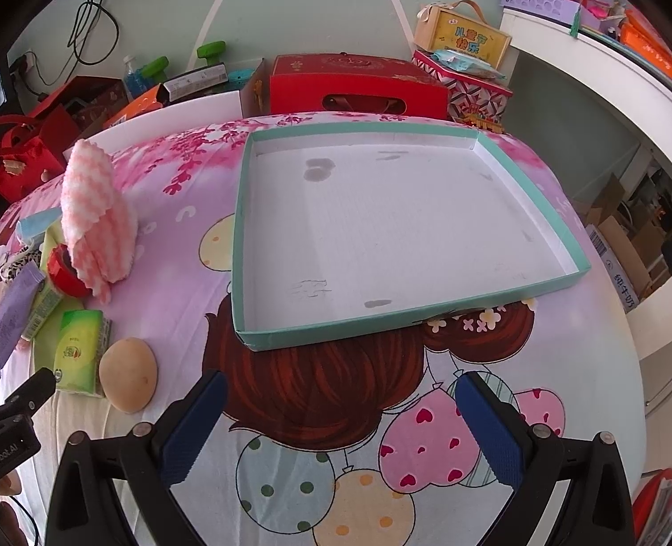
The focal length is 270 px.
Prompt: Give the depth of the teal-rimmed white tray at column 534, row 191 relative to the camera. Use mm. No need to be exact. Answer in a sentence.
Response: Judging by eye, the teal-rimmed white tray at column 534, row 191 is 237 millimetres from the camera.

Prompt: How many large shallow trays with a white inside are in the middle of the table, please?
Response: Just one

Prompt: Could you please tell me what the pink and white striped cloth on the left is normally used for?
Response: Wiping or drying things

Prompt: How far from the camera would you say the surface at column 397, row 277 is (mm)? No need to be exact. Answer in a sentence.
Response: The camera depth at the surface at column 397, row 277 is 194 millimetres.

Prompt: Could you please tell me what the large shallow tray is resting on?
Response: The tray is on a table covered with a cartoon-patterned cloth.

